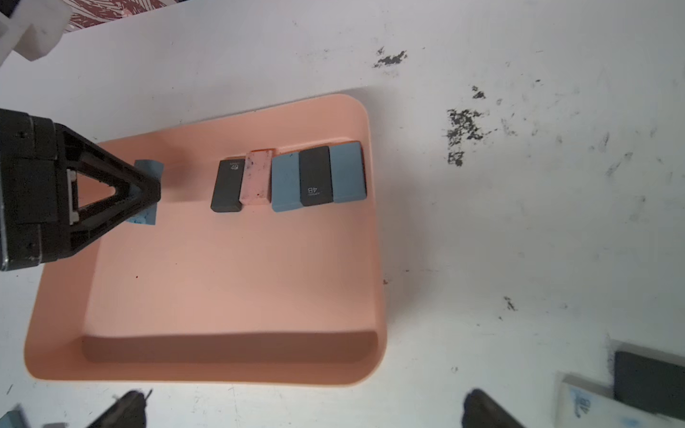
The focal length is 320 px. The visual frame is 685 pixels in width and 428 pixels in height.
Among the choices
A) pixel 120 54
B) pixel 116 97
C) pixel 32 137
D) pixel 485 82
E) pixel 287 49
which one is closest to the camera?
pixel 32 137

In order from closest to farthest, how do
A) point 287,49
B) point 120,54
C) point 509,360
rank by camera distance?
1. point 509,360
2. point 287,49
3. point 120,54

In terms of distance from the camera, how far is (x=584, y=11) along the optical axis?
28.4cm

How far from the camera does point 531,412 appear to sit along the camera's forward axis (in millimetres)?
196

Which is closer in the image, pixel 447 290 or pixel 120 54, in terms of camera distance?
pixel 447 290

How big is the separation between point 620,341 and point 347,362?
0.158 meters

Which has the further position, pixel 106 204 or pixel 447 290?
pixel 447 290

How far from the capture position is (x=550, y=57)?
0.275m

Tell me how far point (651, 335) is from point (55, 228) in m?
0.324

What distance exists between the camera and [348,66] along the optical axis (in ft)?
1.001

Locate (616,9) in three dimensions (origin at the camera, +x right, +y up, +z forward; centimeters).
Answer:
(20.7, 14.6, 28.0)

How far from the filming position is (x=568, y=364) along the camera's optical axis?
0.663 feet

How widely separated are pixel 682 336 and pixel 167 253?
1.143ft

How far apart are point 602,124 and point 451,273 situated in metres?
0.144

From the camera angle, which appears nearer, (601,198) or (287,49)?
(601,198)

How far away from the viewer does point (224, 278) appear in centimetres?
25.0

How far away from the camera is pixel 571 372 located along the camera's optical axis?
0.658 ft

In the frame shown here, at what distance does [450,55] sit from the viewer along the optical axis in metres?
0.291

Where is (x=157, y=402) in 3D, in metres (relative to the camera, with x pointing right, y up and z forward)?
(-0.142, -0.135, 0.225)

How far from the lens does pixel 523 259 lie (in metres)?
0.226

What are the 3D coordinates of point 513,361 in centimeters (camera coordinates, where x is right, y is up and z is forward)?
(10.1, -8.4, 20.6)

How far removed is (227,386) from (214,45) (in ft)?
1.063

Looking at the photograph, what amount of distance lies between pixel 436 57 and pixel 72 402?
40.8 cm
